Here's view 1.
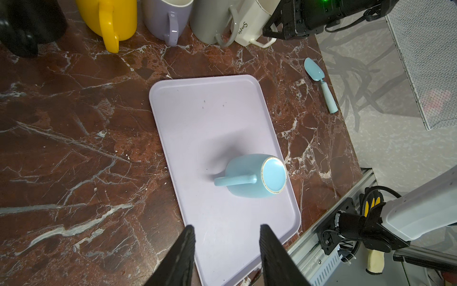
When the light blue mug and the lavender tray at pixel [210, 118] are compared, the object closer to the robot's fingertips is the light blue mug.
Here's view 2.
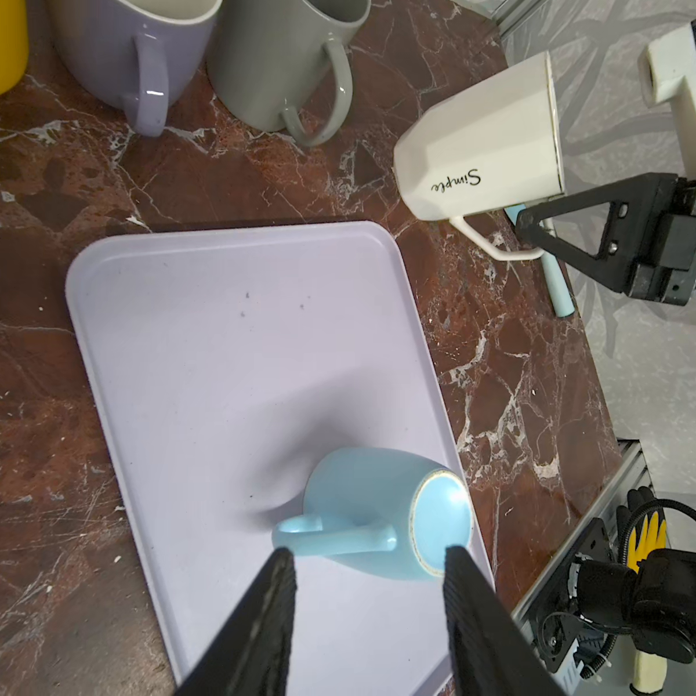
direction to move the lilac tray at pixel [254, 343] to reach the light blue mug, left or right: right
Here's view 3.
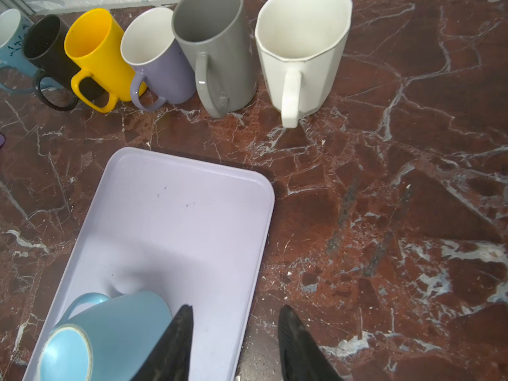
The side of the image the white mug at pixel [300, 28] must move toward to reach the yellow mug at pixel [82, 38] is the left.
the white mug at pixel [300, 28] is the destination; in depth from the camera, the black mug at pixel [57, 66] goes closer
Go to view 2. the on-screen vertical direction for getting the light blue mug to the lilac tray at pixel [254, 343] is up
